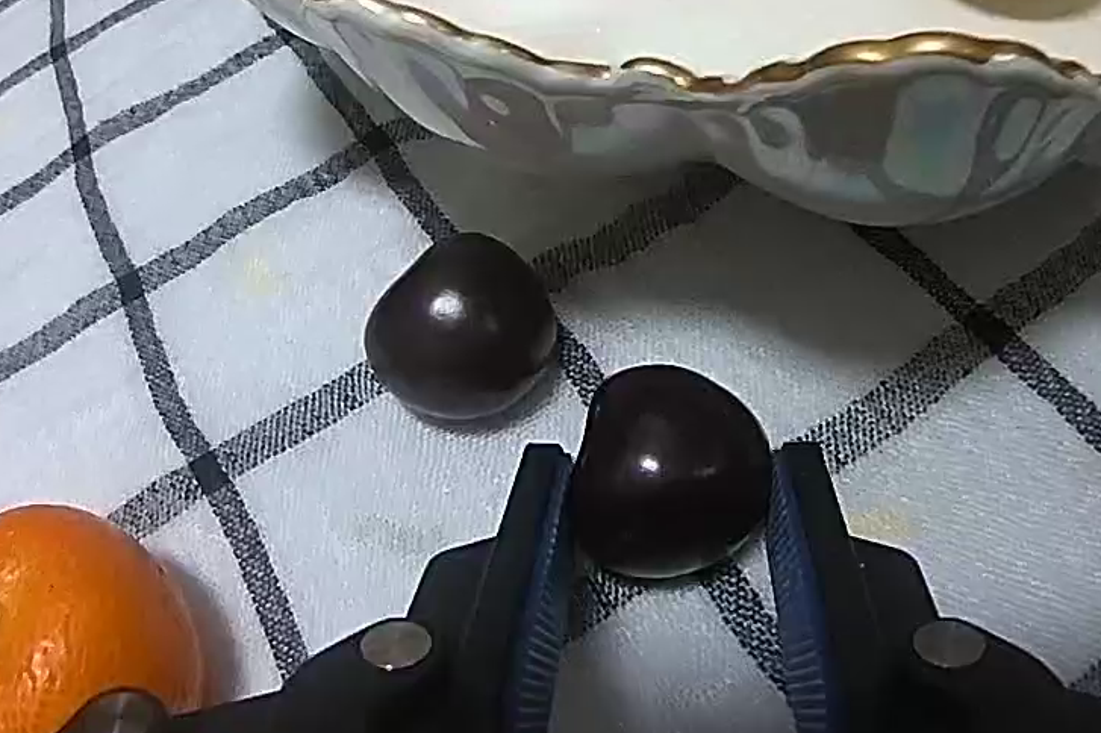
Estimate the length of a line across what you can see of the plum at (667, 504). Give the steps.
True size ≈ 2.9 cm
Endpoints: (650, 580), (698, 372)
Apparent size = √((698 - 650)² + (580 - 372)²) = 213 px
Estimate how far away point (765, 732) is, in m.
0.109
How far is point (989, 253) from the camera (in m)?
0.153
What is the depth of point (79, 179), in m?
0.186
